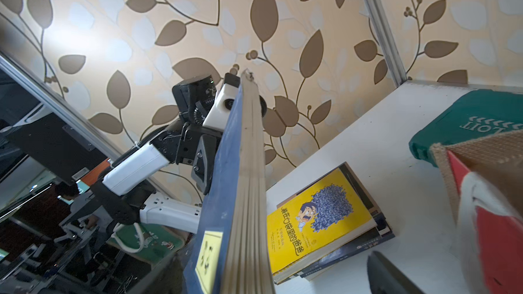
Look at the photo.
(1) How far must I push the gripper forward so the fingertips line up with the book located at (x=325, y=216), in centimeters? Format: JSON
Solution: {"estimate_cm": 23.4}
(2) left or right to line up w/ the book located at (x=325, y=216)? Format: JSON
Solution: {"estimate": "right"}
